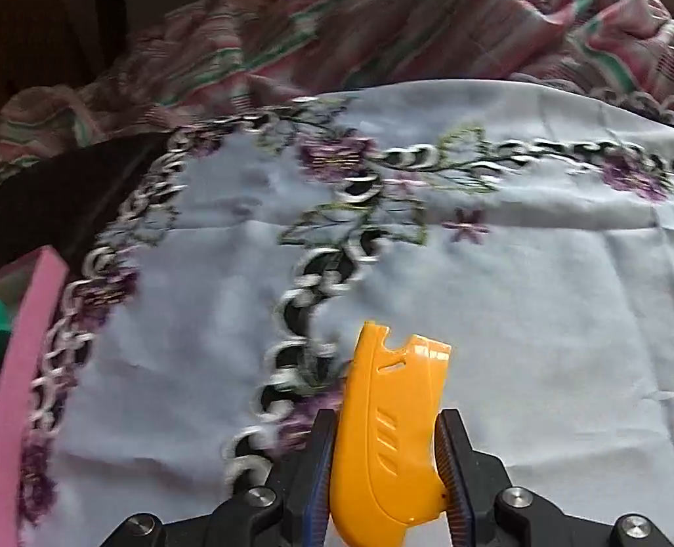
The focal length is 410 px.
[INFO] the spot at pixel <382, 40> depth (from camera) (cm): 46.9
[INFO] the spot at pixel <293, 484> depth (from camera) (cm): 8.0
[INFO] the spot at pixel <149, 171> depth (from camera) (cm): 35.2
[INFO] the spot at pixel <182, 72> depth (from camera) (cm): 55.1
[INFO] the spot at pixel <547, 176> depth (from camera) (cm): 25.4
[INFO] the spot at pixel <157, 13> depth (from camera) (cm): 79.8
